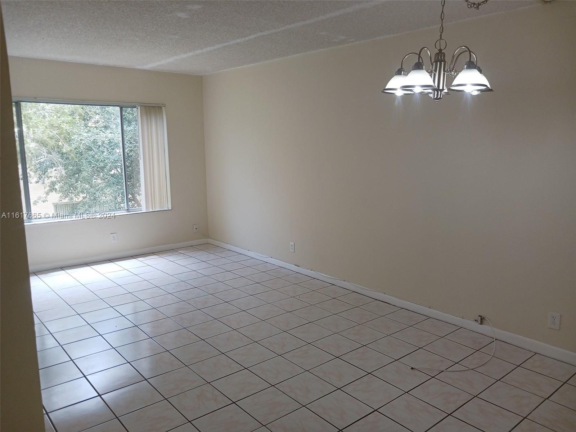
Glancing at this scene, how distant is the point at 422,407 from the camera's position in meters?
2.43

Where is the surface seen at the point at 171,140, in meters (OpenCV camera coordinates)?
(-1.65, -1.08, 5.95)

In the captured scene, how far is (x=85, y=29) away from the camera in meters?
3.51

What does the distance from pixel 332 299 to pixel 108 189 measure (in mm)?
3385

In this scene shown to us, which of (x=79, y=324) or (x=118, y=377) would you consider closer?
(x=118, y=377)

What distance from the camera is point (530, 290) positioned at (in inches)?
120

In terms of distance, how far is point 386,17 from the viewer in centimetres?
311

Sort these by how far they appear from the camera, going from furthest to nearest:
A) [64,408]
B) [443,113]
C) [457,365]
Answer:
[443,113] → [457,365] → [64,408]

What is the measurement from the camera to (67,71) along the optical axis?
5.00 m

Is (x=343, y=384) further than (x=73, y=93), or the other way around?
(x=73, y=93)

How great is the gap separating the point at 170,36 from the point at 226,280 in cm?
256

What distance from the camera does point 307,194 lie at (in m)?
4.71

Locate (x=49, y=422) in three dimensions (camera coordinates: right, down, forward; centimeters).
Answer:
(-131, 114, 231)

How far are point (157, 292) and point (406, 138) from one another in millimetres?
2902

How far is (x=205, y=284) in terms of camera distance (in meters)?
4.59

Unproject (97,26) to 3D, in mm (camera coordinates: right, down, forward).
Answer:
(-1557, -1549, 3430)

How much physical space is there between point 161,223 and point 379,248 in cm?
334

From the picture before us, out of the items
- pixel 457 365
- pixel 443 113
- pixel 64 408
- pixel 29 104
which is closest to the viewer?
pixel 64 408

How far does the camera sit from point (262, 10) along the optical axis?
9.77 feet

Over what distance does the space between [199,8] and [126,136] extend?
124 inches

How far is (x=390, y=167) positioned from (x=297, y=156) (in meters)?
1.29

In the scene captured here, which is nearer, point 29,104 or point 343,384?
point 343,384

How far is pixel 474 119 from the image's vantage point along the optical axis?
3.21 meters
